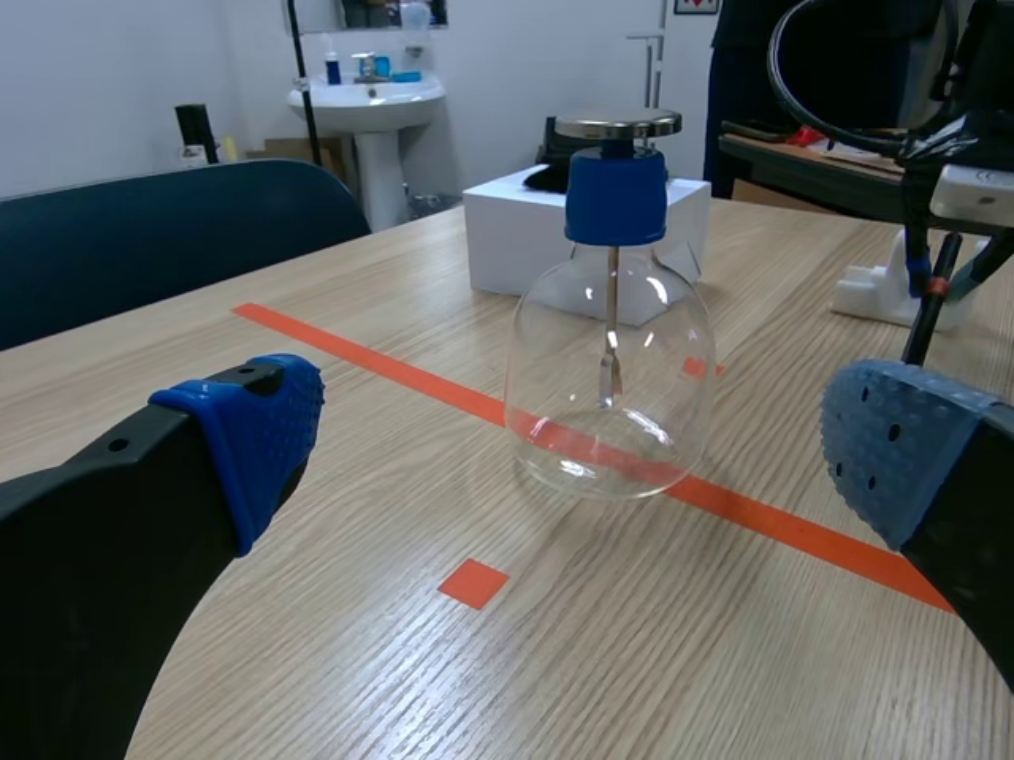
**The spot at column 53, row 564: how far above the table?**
13.5 cm

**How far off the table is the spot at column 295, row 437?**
12.2 cm

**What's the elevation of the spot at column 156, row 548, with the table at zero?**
12.6 cm

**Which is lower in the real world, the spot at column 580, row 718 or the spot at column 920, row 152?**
the spot at column 580, row 718

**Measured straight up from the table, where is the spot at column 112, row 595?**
12.7 cm

